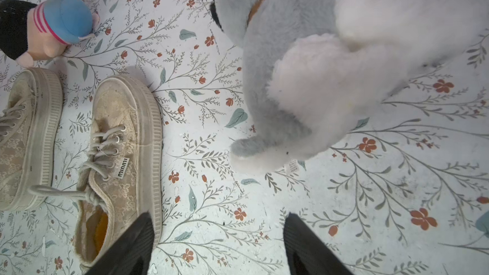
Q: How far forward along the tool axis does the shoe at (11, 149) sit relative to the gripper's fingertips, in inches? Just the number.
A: 8
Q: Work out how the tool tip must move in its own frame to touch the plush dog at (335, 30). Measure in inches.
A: 3 to the right; 3 up; 3 forward
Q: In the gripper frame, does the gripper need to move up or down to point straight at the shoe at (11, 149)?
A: down
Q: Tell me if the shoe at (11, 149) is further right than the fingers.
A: no
